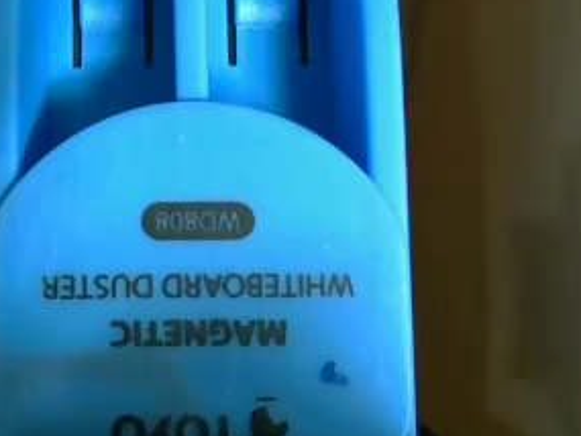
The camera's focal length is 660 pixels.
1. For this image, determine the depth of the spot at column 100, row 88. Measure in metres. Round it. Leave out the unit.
0.09
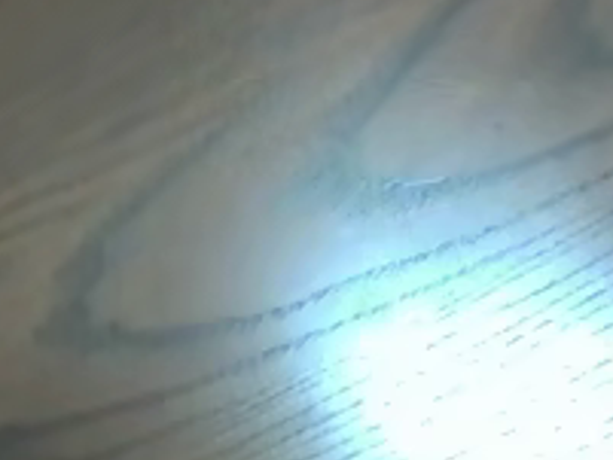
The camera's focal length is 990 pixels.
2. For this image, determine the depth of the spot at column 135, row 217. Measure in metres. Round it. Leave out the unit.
0.37
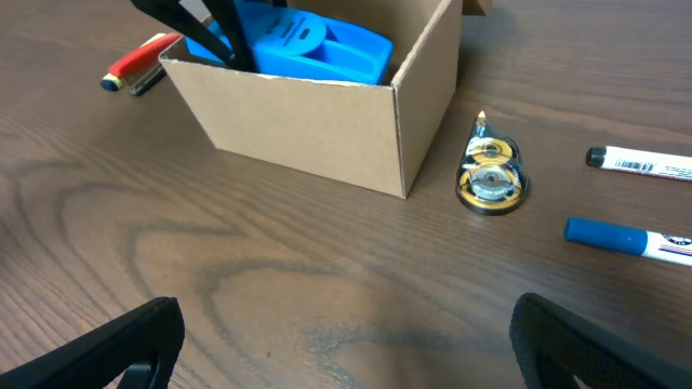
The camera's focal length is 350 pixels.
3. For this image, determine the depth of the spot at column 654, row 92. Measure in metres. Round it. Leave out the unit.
0.28
